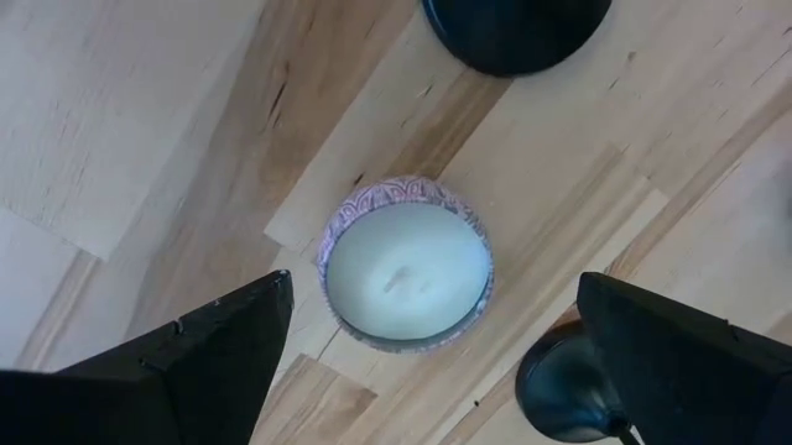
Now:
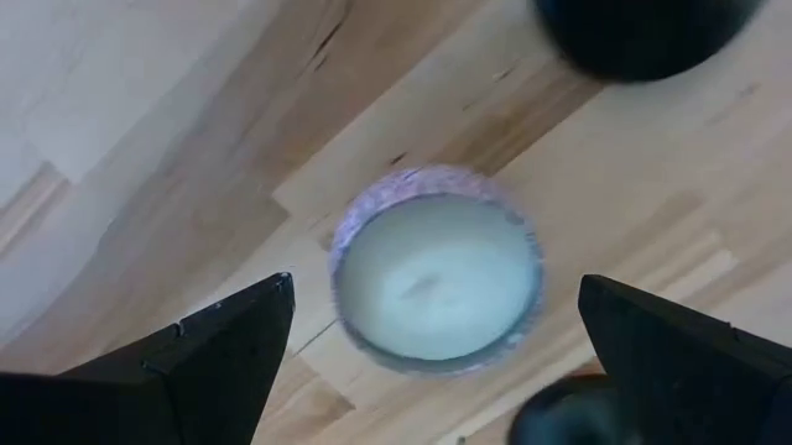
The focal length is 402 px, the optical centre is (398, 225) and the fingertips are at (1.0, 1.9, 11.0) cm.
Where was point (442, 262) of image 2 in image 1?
[410, 257]
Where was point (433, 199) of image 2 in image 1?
[386, 208]
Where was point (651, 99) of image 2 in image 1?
[553, 82]
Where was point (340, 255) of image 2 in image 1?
[323, 270]
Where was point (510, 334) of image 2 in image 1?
[479, 301]
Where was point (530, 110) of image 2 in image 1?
[457, 114]
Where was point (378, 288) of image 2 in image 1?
[362, 289]
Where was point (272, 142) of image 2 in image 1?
[254, 189]
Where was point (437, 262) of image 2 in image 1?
[405, 257]
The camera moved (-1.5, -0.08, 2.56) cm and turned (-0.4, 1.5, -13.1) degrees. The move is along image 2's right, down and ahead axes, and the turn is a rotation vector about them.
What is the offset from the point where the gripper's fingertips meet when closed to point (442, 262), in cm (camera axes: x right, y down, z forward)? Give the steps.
Match in image 1: (410, 257)
Lens distortion: small
Without the rotation = (410, 257) rotated by (0.4, -1.5, 13.1) degrees = (392, 255)
Disparity in x = 392 − 442 = -50 px
Pixels from centre = 392 − 398 = -6 px
Depth = (focal length × move right − pixels from centre × move ahead) ÷ disparity = (402 × (-1.5) − (-6) × 2.56) ÷ (-50) = (-603 − (-15.36)) ÷ (-50) = -587.64 ÷ (-50) = 11.8 cm
Right of the camera = (x − centre x) × depth ÷ focal length = (442 − 398) × 11.8 ÷ 402 = 1.3 cm
Down from the camera = (y − centre y) × depth ÷ focal length = (262 − 225) × 11.8 ÷ 402 = 1.1 cm
From the fingertips = (right, down, depth) − fingertips = (1.3, 1.1, 11.8) − (1.0, 1.9, 11.0) = (0.3, -0.8, 0.8) cm
If I closed now, would that point be between the fingertips? maybe
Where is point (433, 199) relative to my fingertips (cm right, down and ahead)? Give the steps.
Match in image 1: (386, 208)
Lens distortion: small
Without the rotation = (386, 208) rotated by (0.4, -1.5, 13.1) degrees = (380, 202)
Disparity in x = 380 − 433 = -53 px
Pixels from centre = 380 − 398 = -18 px
Depth = (focal length × move right − pixels from centre × move ahead) ÷ disparity = (402 × (-1.5) − (-18) × 2.56) ÷ (-53) = (-603 − (-46.08)) ÷ (-53) = -556.92 ÷ (-53) = 10.5 cm
Right of the camera = (x − centre x) × depth ÷ focal length = (433 − 398) × 10.5 ÷ 402 = 0.9 cm
Down from the camera = (y − centre y) × depth ÷ focal length = (199 − 225) × 10.5 ÷ 402 = -0.7 cm
From the fingertips = (right, down, depth) − fingertips = (0.9, -0.7, 10.5) − (1.0, 1.9, 11.0) = (-0.1, -2.6, -0.5) cm
If I closed now, would that point be between the fingertips? no
